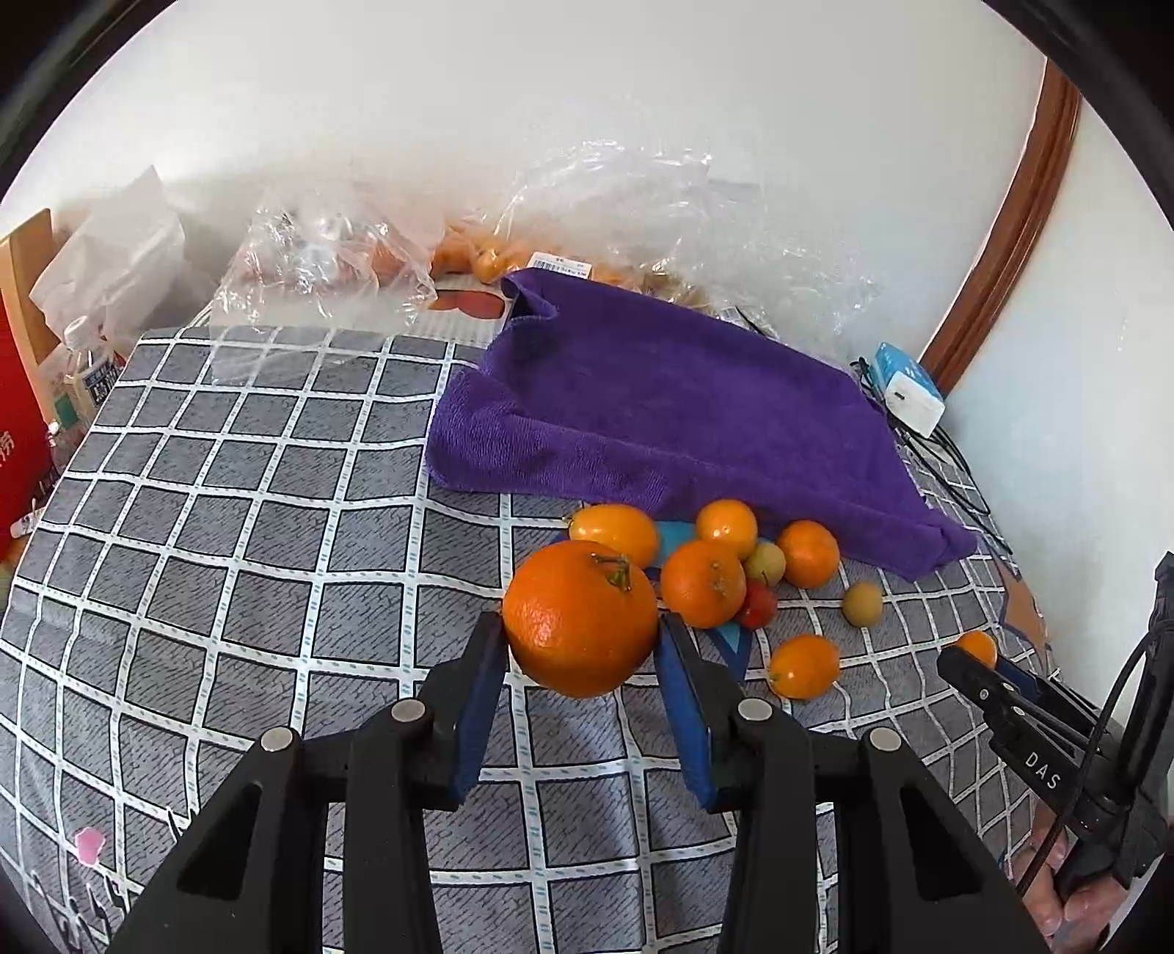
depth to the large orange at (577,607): 103mm
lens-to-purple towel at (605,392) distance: 295mm
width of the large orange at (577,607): 38mm
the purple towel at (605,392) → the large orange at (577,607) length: 218mm
